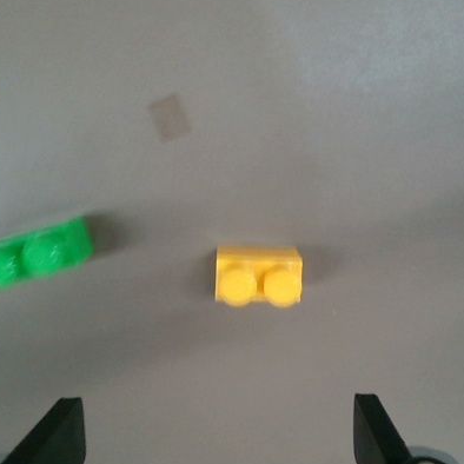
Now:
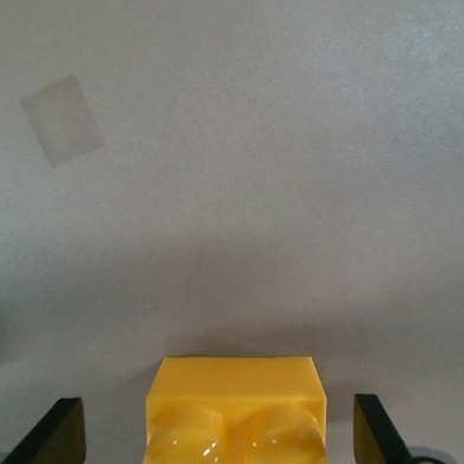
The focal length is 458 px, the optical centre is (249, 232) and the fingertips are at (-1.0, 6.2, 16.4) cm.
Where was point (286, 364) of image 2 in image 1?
[283, 250]
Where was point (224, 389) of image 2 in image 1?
[252, 257]
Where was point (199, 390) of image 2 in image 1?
[240, 257]
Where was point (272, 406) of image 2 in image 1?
[276, 264]
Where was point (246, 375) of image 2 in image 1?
[262, 253]
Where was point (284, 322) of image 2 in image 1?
[282, 229]
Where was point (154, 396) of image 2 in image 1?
[219, 259]
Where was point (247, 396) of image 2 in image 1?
[264, 260]
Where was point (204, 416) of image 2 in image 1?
[243, 267]
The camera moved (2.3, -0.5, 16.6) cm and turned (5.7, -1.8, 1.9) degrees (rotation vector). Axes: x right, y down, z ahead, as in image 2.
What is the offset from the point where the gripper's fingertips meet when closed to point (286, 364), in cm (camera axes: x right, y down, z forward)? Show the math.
Same point in image 1: (283, 250)
Lens distortion: small
Corrected for the turn = (283, 250) rotated by (-5.7, 1.8, -1.9) degrees = (299, 295)
Shift in y = 295 - 364 = -69 px
Pixels from centre = 295 - 232 = 63 px
Depth = (focal length × move down - pixels from centre × move ahead) / shift = (458 × (-0.5) - 63 × 16.6) / (-69) = (-229 - 1045.8) / (-69) = -1274.8 / (-69) = 18.5 cm
Right of the camera = (x - centre x) × depth / focal length = (286 - 249) × 18.5 / 458 = 1.5 cm
Down from the camera = (y - centre y) × depth / focal length = (364 - 232) × 18.5 / 458 = 5.3 cm
From the fingertips = (right, down, depth) - fingertips = (1.5, 5.3, 18.5) - (-1.0, 6.2, 16.4) = (2.5, -0.9, 2.1) cm
Between the fingers? no
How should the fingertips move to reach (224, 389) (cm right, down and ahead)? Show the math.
Same point in image 1: (252, 257)
Lens distortion: small
Corrected for the turn = (252, 257) rotated by (-5.7, 1.8, -1.9) degrees = (268, 303)
Shift in y = 303 - 389 = -86 px
Pixels from centre = 303 - 232 = 71 px
Depth = (focal length × move down - pixels from centre × move ahead) / shift = (458 × (-0.5) - 71 × 16.6) / (-86) = (-229 - 1178.6) / (-86) = -1407.6 / (-86) = 16.4 cm
Right of the camera = (x - centre x) × depth / focal length = (224 - 249) × 16.4 / 458 = -0.9 cm
Down from the camera = (y - centre y) × depth / focal length = (389 - 232) × 16.4 / 458 = 5.6 cm
From the fingertips = (right, down, depth) - fingertips = (-0.9, 5.6, 16.4) - (-1.0, 6.2, 16.4) = (0.1, -0.6, 0.0) cm
Between the fingers? yes
